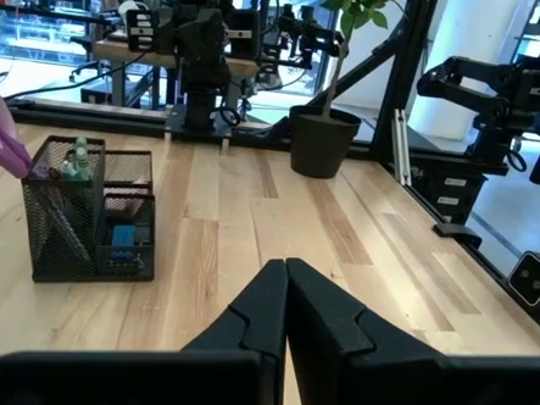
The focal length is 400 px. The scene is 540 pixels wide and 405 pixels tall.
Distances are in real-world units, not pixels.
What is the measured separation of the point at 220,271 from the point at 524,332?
30.0 centimetres

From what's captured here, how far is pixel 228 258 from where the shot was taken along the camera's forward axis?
417 millimetres

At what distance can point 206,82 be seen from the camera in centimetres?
69.2

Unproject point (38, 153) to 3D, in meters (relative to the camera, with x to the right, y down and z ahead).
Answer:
(-0.202, -0.043, 0.333)

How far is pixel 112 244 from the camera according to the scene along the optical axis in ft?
1.209

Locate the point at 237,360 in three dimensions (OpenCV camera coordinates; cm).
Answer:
(-0.3, 1.5, 3.7)

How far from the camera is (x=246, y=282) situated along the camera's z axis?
0.386m

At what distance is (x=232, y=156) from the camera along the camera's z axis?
2.282 feet

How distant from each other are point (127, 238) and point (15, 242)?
0.113 meters

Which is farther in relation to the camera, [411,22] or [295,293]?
[411,22]

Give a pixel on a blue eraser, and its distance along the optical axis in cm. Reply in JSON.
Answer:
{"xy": [123, 240], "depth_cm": 37.9}

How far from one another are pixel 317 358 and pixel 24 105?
0.827 metres

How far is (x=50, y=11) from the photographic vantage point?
11.358 ft

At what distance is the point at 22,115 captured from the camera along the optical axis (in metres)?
0.686

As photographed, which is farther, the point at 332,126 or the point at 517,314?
the point at 332,126

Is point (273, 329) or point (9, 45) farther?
point (9, 45)

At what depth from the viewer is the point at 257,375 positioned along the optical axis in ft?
0.114

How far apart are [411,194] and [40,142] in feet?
2.018
